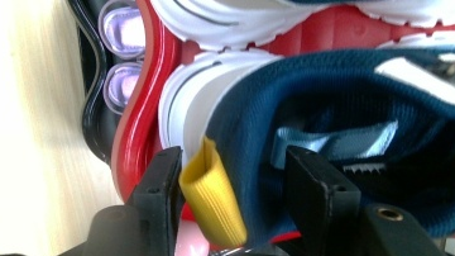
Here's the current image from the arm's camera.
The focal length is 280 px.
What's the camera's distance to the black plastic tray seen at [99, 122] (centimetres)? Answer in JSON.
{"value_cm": 35.4}
